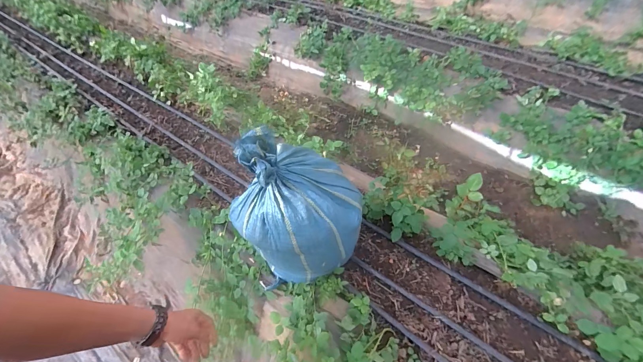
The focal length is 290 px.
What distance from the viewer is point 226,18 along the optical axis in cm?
202.1

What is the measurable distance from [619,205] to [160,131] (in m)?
2.305

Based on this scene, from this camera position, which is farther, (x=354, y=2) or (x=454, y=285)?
(x=354, y=2)

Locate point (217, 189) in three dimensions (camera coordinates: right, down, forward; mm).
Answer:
(-440, 37, 1209)

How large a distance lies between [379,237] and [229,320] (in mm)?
613

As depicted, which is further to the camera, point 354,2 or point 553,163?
point 354,2

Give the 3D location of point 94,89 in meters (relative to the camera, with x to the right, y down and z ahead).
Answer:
(-1.297, -0.521, 1.643)

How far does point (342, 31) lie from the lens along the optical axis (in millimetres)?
1960

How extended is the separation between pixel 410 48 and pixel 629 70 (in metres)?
1.263

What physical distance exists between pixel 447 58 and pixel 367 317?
165.6cm

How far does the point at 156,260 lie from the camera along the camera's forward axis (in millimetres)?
1281

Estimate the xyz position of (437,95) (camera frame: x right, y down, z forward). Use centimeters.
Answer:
(70.7, -52.4, 175.0)

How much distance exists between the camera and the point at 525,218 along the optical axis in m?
1.453

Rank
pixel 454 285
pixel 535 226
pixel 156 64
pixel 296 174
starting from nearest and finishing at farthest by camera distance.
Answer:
pixel 296 174
pixel 454 285
pixel 535 226
pixel 156 64

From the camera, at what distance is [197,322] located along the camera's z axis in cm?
53.8

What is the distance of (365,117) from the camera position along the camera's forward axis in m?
1.952

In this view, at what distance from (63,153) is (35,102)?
376 millimetres

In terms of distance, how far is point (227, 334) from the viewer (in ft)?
3.223

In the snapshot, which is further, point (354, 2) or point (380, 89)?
point (354, 2)

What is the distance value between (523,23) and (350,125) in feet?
4.655

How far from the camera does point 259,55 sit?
6.866 feet

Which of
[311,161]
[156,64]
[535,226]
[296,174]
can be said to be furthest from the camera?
[156,64]

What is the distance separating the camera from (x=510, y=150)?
1.660 meters
